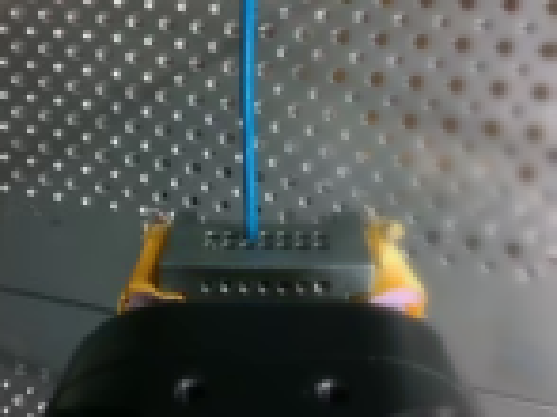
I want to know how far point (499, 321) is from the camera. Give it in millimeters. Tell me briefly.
It's roughly 308 mm from the lens.
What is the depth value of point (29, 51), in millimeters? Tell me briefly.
355 mm.
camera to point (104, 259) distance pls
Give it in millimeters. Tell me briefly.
It's 364 mm away.
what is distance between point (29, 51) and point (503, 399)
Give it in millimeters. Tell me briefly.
Around 347 mm.
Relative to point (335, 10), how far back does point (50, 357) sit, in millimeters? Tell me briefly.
74 mm.
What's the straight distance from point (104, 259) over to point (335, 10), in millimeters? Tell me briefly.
About 207 mm apart.
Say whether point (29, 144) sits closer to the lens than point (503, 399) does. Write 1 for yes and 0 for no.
0
